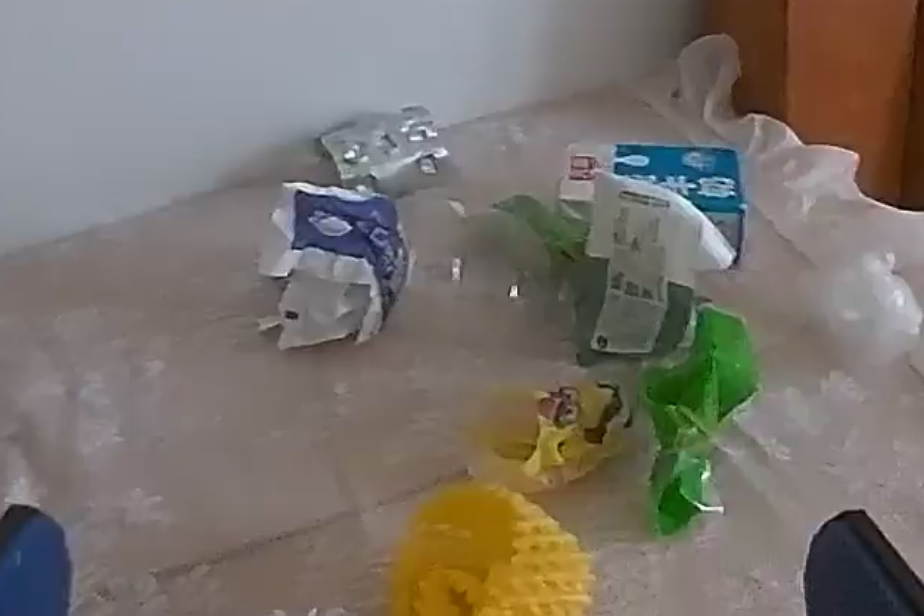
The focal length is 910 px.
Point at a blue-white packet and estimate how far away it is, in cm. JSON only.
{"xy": [342, 254], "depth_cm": 46.2}
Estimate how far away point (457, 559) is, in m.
0.33
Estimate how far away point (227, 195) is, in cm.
61.3
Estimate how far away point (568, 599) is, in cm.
31.8
